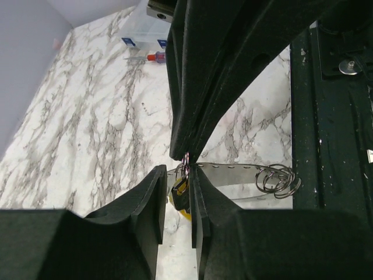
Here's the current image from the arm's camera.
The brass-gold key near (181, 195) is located 0.6 inches from the end effector's fingertips.
